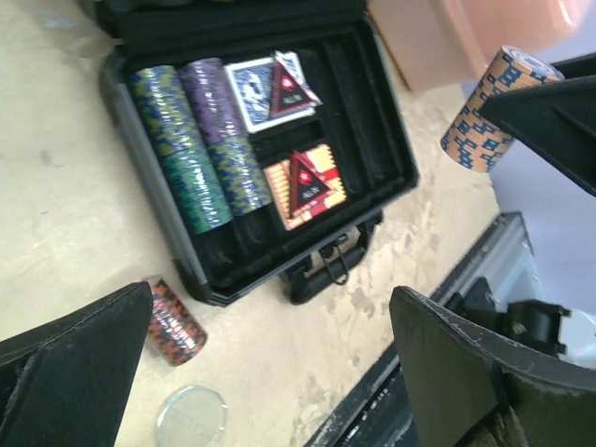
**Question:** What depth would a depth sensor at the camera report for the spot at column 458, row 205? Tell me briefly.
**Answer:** Approximately 66.5 centimeters.

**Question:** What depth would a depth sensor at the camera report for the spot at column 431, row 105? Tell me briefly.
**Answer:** Approximately 63.1 centimeters.

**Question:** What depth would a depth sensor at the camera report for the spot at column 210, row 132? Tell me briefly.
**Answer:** Approximately 34.4 centimeters.

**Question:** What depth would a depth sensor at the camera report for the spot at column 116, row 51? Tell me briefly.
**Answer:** Approximately 28.6 centimeters.

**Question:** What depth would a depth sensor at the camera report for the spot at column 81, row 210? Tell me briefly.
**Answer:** Approximately 31.0 centimeters.

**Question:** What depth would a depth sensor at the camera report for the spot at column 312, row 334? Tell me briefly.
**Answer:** Approximately 45.0 centimeters.

